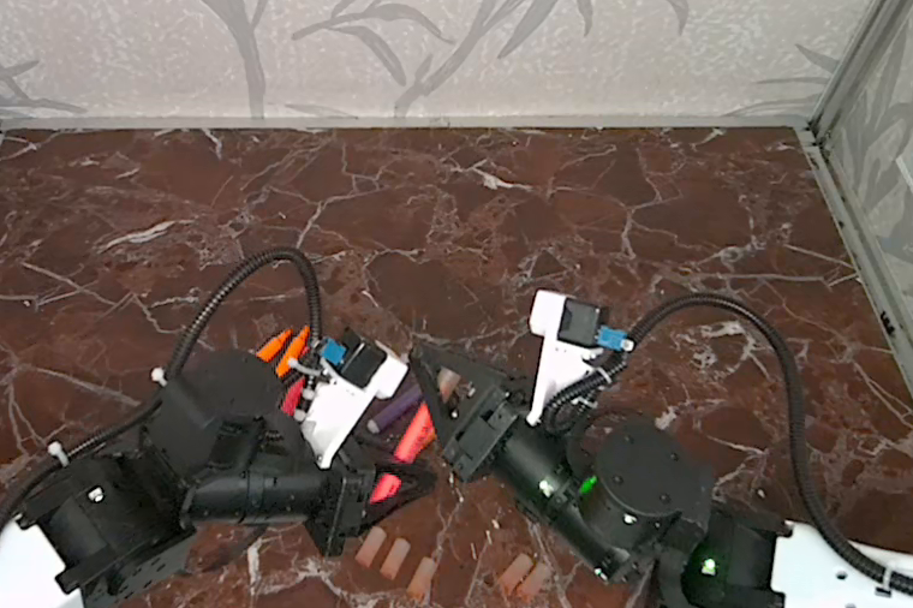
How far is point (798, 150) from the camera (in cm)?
122.3
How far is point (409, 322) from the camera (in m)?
1.04
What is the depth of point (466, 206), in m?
1.15
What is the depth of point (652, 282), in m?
1.07
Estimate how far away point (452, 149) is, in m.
1.22
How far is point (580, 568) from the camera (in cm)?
85.4
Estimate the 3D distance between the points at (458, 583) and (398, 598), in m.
0.06
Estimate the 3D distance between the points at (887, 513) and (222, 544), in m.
0.67
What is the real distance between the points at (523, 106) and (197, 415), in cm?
84.6
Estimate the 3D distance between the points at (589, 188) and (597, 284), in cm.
15.7
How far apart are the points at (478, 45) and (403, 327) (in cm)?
40.7
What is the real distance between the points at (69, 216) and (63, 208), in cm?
2.2
